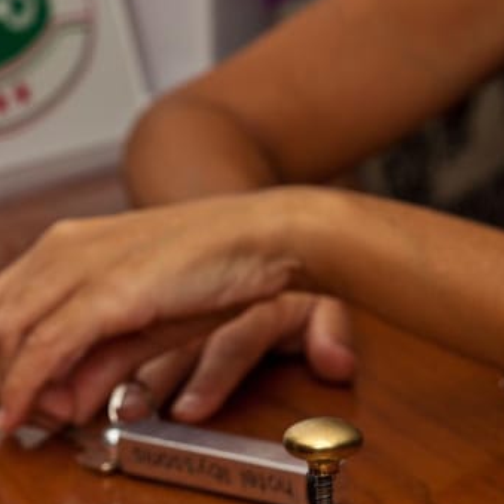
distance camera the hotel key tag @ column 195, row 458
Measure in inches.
30.4 in.
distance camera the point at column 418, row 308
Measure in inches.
33.5 in.
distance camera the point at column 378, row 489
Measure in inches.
30.2 in.
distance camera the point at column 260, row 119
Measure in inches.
44.1 in.
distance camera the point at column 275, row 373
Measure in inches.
34.9 in.
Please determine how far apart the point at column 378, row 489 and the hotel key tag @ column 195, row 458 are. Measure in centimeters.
5.8 cm.
